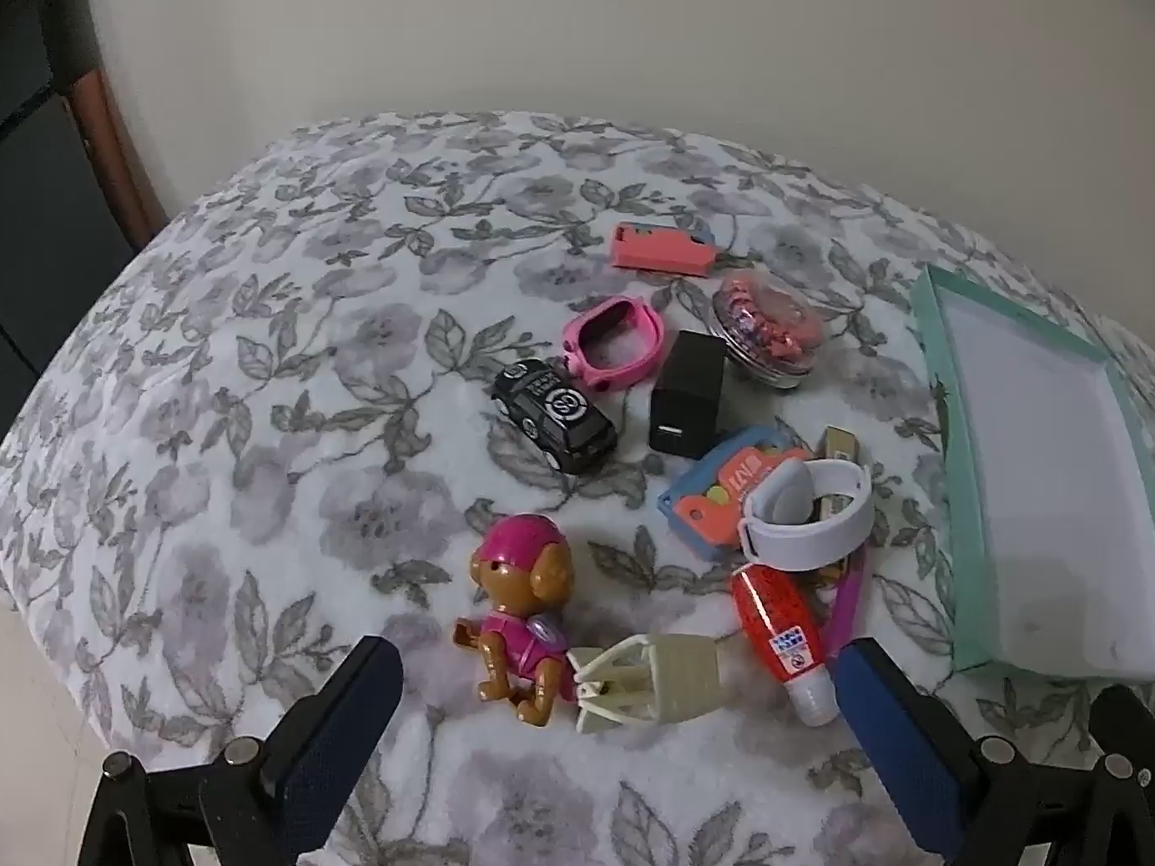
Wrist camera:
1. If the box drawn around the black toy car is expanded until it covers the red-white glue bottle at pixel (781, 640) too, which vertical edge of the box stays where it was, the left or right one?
Left.
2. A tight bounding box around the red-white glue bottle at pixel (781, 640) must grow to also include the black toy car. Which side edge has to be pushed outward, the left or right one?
Left.
